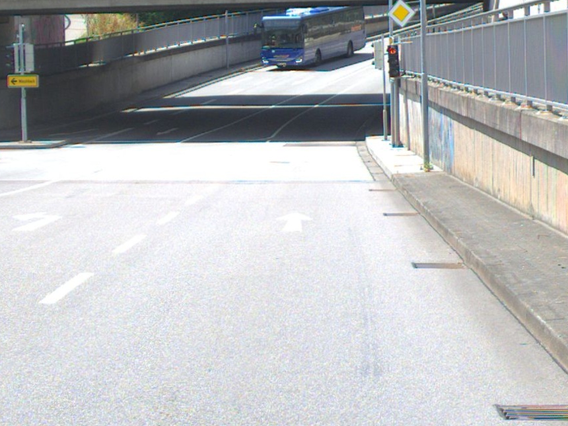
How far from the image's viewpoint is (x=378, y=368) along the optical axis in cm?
1304

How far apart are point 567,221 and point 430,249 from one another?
7.23 feet

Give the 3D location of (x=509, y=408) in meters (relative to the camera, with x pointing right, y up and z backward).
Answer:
(1.13, -0.97, -11.30)

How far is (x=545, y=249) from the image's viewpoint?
2092cm

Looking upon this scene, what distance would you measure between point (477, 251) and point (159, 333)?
27.1ft

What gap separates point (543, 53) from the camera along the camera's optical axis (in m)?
28.3

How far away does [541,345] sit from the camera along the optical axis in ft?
46.8

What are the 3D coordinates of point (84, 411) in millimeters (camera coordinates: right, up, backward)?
(-985, -978, -11292)

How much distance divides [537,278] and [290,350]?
4266 mm

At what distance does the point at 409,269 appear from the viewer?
812 inches

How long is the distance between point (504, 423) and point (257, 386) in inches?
69.5

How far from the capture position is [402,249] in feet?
78.0

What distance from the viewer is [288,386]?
12.3m

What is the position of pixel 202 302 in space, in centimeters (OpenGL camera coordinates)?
(-62, -67, -1729)

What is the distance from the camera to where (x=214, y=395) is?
1192 centimetres

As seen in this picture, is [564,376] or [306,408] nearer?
[306,408]

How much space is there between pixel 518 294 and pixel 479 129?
23.0 m

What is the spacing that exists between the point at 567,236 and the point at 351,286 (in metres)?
4.43

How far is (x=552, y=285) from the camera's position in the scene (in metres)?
17.1

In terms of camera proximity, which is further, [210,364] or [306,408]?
[210,364]
